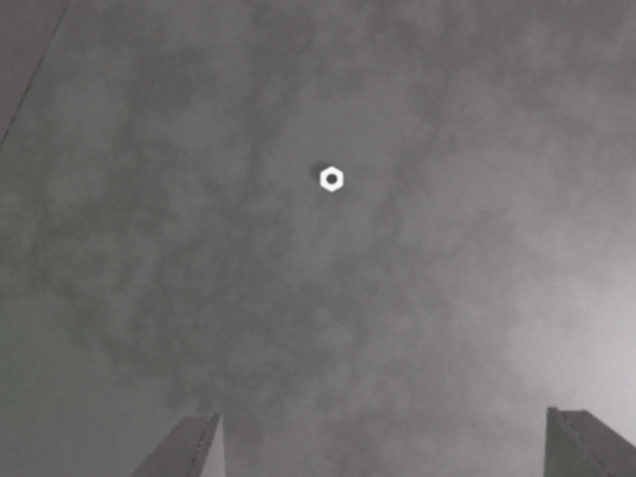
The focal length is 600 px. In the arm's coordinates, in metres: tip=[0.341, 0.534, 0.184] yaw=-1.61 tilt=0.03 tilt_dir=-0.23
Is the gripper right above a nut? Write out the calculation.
Nut: at (338, 181)
Where the gripper would land: (342, 223)
Gap right in the picture ≈ -0.002 m
Gap up in the picture ≈ 0.029 m
Picture right, in the arm's axes = (cos(yaw), sin(yaw)) = (cos(-1.61), sin(-1.61)) = (-0.039, -0.999)
Picture up, in the arm's axes = (-sin(yaw), cos(yaw)) = (0.999, -0.039)
Move = gap right · picture right + gap up · picture up = -0.002 · (-0.039, -0.999) + 0.029 · (0.999, -0.039) = (0.029, 0.001) m
New position = tip + move = (0.341, 0.534) + (0.029, 0.001) = (0.370, 0.535) m
Length of the move = √(0.029² + 0.001²) = 0.029 m
Lined up (within 0.02 m)? 0.029 ≥ 0.02, so no
